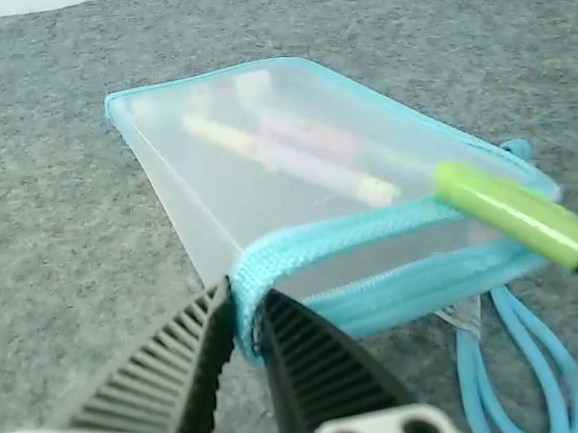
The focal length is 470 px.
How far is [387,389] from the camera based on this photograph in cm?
8.5

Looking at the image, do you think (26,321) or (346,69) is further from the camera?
(346,69)

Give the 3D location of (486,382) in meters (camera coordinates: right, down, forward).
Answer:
(0.069, 0.058, 0.167)

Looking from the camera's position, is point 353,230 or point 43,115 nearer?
point 353,230

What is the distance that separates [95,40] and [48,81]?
4.8 centimetres

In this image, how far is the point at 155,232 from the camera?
21.7 centimetres

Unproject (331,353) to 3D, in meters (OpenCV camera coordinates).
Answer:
(0.009, 0.028, 0.096)

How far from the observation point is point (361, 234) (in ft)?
0.421

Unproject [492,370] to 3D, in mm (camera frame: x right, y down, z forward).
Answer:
(73, 55, 171)

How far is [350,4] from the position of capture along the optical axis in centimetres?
32.5

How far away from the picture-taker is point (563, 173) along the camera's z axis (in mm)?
216

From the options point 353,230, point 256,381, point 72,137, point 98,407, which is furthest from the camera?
point 72,137

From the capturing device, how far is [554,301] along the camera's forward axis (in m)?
0.182

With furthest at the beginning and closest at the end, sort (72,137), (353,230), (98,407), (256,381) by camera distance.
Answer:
(72,137) > (256,381) > (353,230) > (98,407)

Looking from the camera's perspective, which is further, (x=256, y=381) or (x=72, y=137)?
(x=72, y=137)

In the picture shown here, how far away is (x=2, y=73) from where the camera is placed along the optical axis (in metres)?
0.299

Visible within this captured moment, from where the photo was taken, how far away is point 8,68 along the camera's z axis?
0.993 ft

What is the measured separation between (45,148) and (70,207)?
48 millimetres

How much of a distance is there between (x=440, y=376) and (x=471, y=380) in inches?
0.41

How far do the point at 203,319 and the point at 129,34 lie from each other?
0.901 ft

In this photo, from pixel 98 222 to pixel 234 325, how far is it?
0.131 m

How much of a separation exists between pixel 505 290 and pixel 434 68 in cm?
14.4

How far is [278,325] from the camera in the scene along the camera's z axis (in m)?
0.108
